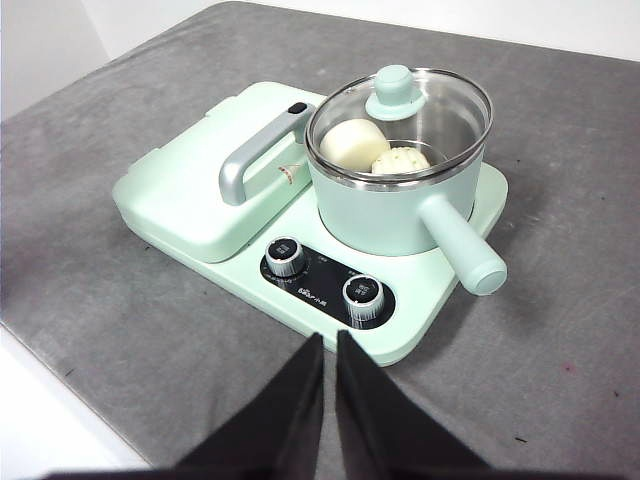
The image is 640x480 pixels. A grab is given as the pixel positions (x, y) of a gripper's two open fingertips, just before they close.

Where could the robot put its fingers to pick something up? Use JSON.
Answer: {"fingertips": [[269, 233], [292, 296]]}

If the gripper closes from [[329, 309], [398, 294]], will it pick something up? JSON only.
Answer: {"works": true}

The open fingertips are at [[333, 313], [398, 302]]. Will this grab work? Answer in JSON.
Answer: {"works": true}

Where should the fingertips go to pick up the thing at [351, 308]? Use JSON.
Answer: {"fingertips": [[332, 303], [397, 298]]}

